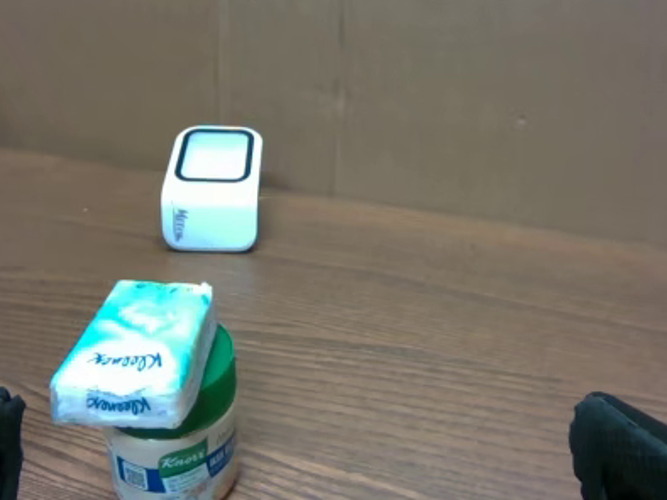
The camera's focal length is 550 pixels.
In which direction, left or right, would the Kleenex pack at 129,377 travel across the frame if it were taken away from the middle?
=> left
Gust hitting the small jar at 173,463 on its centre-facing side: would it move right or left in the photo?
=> left
